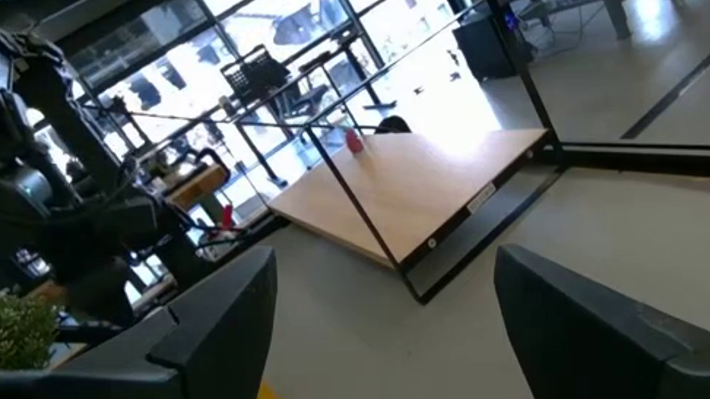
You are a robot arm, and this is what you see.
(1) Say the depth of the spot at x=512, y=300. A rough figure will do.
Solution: 0.1 m from the camera.
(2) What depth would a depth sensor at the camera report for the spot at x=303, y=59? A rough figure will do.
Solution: Around 2.9 m.
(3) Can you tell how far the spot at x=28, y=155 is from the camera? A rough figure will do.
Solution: Depth: 0.5 m.
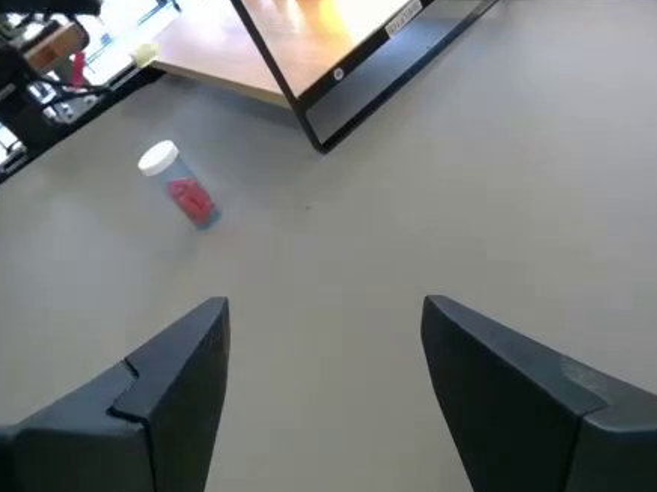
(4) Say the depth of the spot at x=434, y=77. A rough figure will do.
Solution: 0.3 m from the camera.
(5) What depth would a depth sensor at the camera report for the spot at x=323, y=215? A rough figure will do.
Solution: Around 0.3 m.
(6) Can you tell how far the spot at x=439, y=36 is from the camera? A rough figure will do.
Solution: Depth: 0.3 m.
